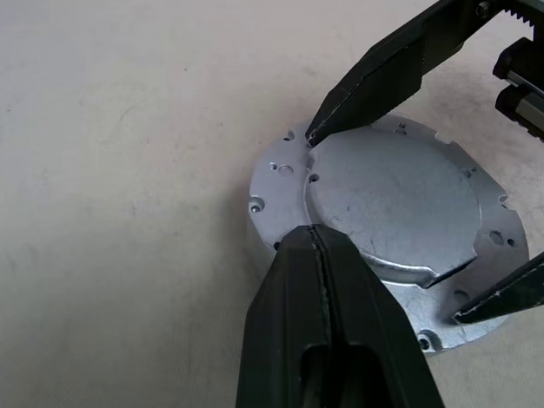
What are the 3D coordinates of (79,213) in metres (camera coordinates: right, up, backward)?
(-0.078, -0.004, -0.138)

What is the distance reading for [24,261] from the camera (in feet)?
0.41

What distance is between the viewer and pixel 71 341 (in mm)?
111

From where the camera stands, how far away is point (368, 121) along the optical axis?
13.5cm

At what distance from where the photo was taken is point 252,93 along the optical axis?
191mm

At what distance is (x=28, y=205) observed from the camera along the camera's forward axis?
13.7 centimetres

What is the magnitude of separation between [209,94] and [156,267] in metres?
0.10

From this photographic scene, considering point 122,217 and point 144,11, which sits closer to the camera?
point 122,217

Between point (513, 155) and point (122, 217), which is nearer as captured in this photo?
point (122, 217)

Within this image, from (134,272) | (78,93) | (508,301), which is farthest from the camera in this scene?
(78,93)

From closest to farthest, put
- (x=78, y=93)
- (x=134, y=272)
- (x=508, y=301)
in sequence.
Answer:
(x=508, y=301)
(x=134, y=272)
(x=78, y=93)

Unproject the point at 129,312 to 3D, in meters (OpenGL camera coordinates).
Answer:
(-0.049, -0.038, -0.118)

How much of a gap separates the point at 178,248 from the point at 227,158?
0.05 meters

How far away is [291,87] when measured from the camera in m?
0.20

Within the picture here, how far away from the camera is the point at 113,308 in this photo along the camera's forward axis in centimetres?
11.8

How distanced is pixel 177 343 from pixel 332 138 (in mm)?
91

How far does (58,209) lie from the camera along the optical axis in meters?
0.14

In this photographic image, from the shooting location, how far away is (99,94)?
0.588ft

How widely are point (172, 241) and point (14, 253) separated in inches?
2.26

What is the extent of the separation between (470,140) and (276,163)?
12.5 cm

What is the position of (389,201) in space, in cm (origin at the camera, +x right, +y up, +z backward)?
(3.9, 0.1, -11.3)

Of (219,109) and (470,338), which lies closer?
(470,338)

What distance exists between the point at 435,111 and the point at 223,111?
0.12 m
